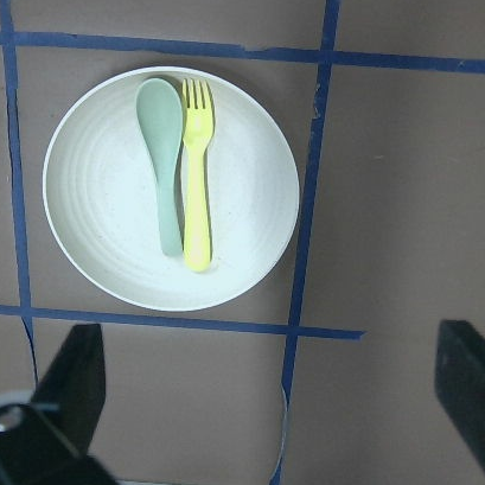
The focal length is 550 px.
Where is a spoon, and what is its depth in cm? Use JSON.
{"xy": [157, 104], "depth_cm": 41.4}
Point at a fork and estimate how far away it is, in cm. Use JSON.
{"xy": [197, 99], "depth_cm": 41.4}
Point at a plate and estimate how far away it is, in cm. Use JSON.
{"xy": [99, 184], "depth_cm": 45.7}
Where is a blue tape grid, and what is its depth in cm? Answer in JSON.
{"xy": [326, 57], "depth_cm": 41.5}
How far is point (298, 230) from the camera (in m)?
0.464
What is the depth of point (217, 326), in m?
0.498
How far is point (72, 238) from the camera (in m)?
0.463
